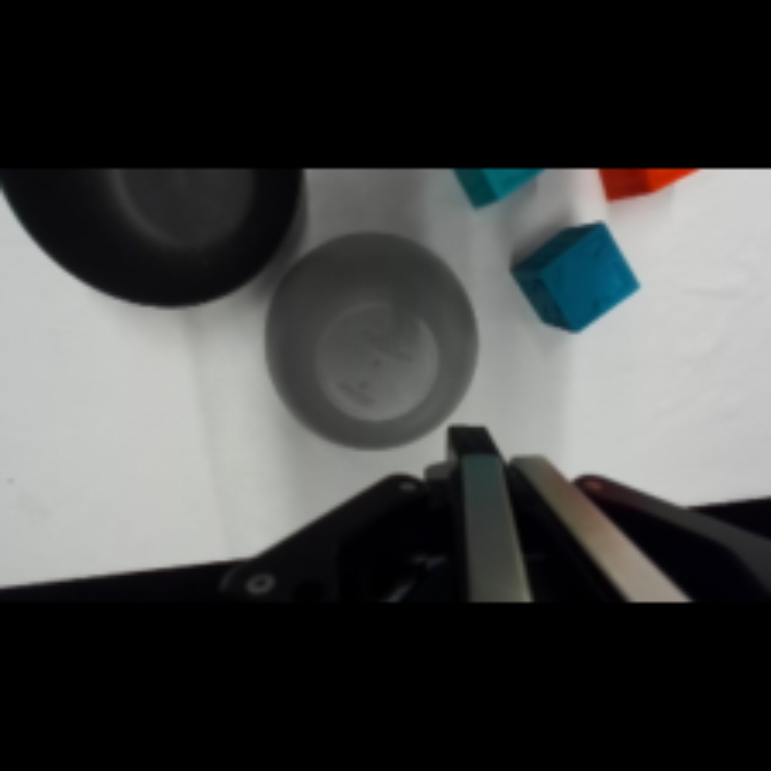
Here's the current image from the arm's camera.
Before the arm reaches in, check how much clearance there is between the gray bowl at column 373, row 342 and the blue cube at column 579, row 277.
4.1 centimeters.
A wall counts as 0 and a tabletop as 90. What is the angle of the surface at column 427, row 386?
74°.
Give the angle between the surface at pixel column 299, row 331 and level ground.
41°.
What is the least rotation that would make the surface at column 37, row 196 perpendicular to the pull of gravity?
66°.
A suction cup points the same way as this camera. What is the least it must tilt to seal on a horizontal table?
15°.
